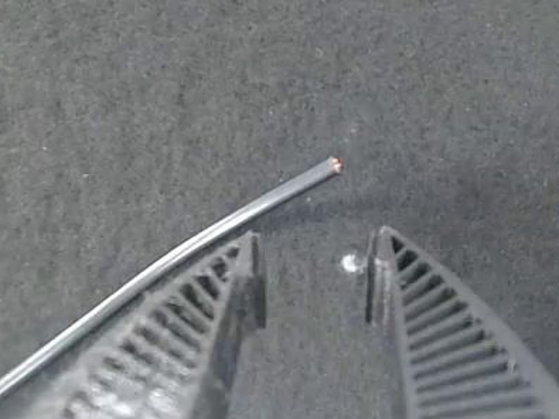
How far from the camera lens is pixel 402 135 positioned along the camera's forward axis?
7.21 inches

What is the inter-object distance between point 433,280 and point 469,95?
8.7cm

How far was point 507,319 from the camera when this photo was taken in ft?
0.54

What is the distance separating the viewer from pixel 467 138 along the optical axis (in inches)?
7.04

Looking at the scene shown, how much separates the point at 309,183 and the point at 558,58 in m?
0.08

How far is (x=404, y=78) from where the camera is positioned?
18.7 cm

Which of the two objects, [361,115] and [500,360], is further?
[361,115]

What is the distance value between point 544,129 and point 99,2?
0.15 metres

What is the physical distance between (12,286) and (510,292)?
143 millimetres

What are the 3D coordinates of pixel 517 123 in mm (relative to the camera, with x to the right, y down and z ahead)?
(67, -24, 177)

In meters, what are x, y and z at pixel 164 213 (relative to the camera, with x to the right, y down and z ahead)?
(-0.034, 0.001, 0.194)

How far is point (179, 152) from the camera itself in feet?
0.65

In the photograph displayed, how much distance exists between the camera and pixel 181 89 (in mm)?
203

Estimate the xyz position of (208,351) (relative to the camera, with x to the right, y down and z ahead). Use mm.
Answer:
(-11, 21, 100)

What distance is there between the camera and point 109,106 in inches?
8.16

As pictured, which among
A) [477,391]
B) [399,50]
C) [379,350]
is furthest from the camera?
[399,50]

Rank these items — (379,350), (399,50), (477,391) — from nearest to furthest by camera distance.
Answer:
(477,391), (379,350), (399,50)

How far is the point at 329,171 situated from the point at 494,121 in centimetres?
4.9

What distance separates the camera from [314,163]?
0.613 ft

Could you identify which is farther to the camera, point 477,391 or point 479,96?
point 479,96

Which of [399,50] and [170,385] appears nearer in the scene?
[170,385]

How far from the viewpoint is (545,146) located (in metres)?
0.17

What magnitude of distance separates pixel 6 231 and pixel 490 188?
0.14 m
